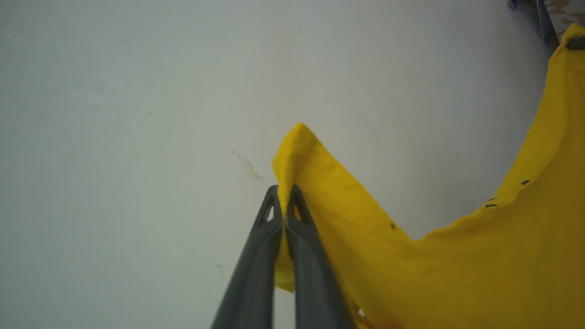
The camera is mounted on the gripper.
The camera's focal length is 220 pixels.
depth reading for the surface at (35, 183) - 29.8 cm.
